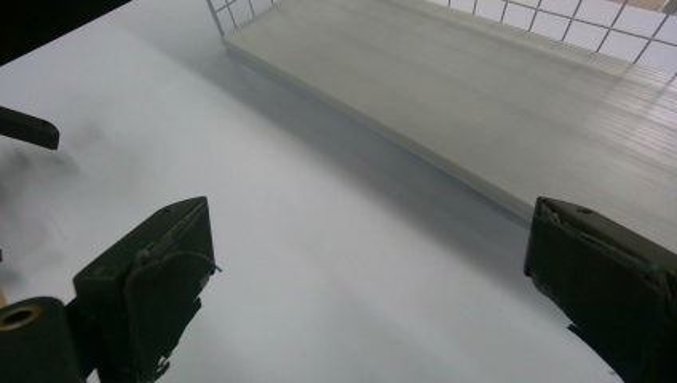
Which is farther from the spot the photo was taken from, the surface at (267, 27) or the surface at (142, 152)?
surface at (267, 27)
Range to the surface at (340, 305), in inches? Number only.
7.5
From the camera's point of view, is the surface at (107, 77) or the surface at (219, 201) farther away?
surface at (107, 77)
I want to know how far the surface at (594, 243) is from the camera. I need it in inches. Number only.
2.8
